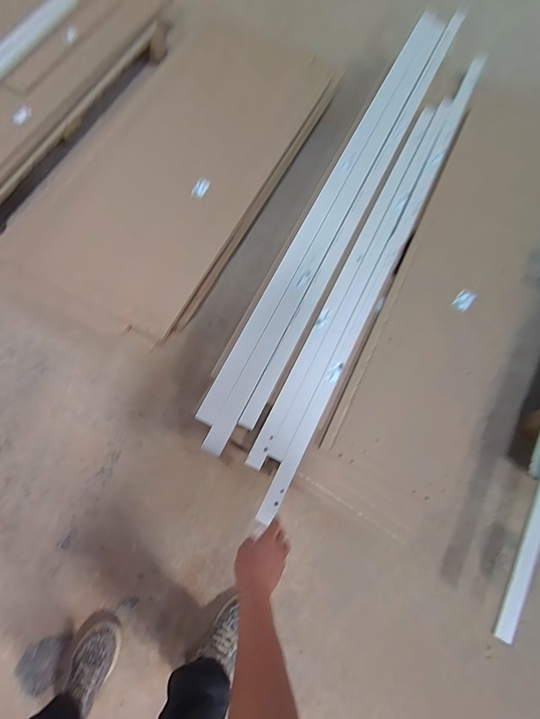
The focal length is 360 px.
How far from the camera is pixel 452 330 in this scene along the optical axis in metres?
1.012

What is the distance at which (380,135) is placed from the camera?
47.90 inches

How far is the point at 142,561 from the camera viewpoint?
1.006 m

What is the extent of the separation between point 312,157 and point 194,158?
54.2 centimetres

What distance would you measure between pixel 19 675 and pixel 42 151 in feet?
5.477

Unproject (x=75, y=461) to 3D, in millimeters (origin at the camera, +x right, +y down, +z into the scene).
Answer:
(-591, 312, 1091)

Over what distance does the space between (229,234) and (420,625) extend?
1239 millimetres

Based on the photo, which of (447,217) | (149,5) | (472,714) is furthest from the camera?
(149,5)

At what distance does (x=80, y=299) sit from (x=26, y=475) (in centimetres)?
56.4

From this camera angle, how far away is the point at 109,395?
1.144m

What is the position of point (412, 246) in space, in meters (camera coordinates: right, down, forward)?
(0.435, -0.347, 1.097)

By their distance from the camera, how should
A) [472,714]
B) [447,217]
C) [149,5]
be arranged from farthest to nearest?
[149,5]
[447,217]
[472,714]

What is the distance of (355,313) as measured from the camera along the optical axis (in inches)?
39.66

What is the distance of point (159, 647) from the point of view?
3.059ft

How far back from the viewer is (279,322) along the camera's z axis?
100.3 centimetres

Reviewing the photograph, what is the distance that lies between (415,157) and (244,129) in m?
0.598

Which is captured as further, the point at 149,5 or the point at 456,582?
the point at 149,5

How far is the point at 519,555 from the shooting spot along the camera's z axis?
0.884 metres

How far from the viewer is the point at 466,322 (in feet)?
3.331

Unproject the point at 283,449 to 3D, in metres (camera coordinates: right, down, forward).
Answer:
(0.034, 0.225, 0.895)

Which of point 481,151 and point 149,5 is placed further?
point 149,5

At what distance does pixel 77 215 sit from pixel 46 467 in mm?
809
